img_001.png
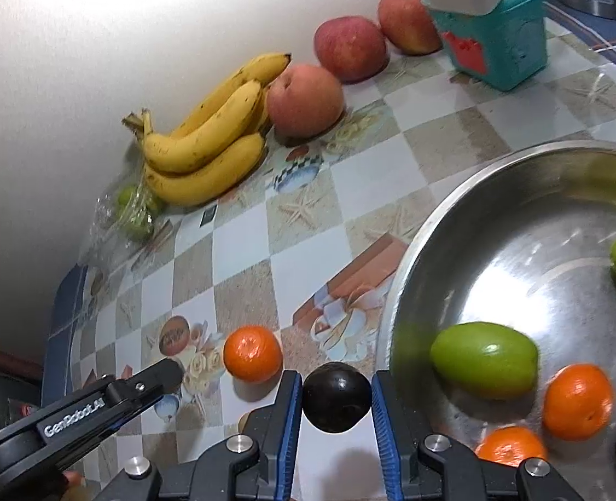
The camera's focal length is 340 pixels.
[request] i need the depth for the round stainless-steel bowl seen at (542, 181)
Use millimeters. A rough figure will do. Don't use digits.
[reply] one hundred fifty-seven millimetres
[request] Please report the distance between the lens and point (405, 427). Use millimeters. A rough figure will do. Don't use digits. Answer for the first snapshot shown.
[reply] seventy-seven millimetres
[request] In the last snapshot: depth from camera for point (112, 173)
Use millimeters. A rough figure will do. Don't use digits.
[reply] four hundred eighty-nine millimetres
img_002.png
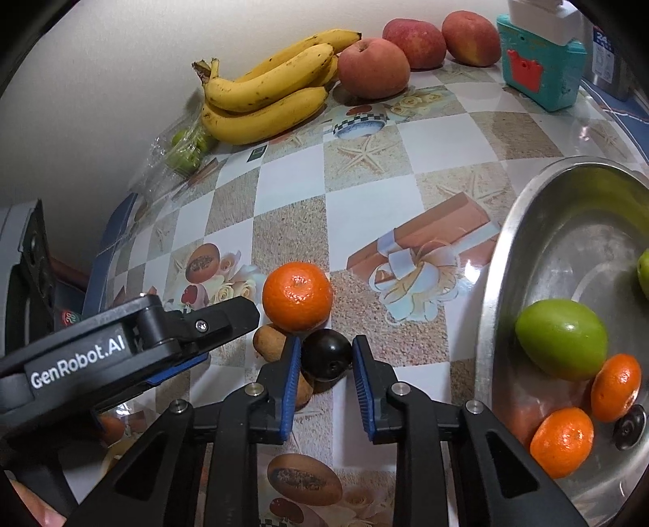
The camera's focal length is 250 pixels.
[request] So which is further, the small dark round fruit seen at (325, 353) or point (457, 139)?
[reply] point (457, 139)
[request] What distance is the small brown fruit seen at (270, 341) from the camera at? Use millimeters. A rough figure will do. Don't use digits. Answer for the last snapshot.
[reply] one hundred thirty-five millimetres
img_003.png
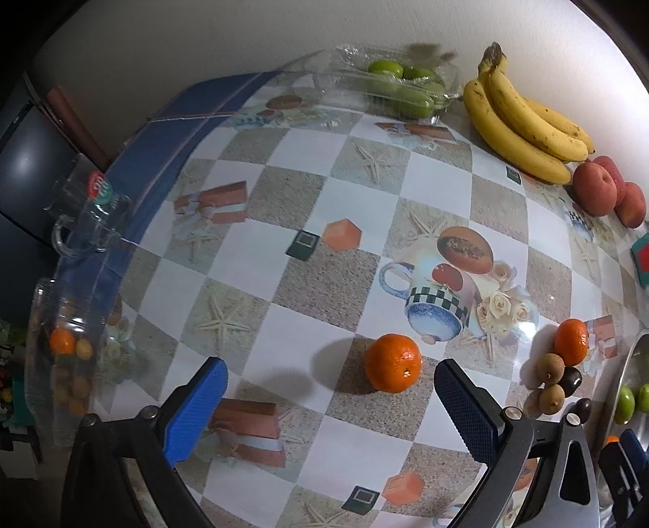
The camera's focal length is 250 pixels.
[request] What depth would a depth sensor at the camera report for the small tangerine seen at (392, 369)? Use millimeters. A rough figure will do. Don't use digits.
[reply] one hundred thirty-four millimetres
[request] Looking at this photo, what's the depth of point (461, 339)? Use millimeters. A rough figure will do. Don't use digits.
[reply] one hundred sixty-three millimetres
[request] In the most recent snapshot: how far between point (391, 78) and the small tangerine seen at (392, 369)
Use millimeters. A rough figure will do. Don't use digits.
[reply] two hundred eighty-six millimetres
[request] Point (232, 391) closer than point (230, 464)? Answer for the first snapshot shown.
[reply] no
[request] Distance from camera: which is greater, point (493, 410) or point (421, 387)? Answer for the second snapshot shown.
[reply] point (421, 387)
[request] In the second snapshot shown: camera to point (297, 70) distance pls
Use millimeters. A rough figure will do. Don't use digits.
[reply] one hundred eighty-three millimetres
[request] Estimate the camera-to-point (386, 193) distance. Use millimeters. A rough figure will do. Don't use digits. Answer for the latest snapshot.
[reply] two hundred five millimetres
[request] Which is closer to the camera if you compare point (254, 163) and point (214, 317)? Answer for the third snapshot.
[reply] point (214, 317)
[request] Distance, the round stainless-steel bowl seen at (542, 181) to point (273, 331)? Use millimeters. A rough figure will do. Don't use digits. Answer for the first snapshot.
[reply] two hundred nine millimetres
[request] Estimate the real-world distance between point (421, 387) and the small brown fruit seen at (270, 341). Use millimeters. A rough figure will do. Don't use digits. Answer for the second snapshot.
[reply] eighty-seven millimetres
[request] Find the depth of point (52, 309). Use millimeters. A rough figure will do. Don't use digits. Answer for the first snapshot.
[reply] seven hundred eighteen millimetres
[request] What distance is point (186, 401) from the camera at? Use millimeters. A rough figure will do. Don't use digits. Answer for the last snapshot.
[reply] seventy-one millimetres
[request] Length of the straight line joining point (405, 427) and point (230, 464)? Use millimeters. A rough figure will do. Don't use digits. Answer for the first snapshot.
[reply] forty-six millimetres
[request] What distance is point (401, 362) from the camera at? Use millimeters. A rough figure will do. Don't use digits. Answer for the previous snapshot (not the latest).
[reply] one hundred twenty-four millimetres
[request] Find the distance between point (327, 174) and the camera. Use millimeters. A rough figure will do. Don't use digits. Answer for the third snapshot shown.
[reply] two hundred sixteen millimetres
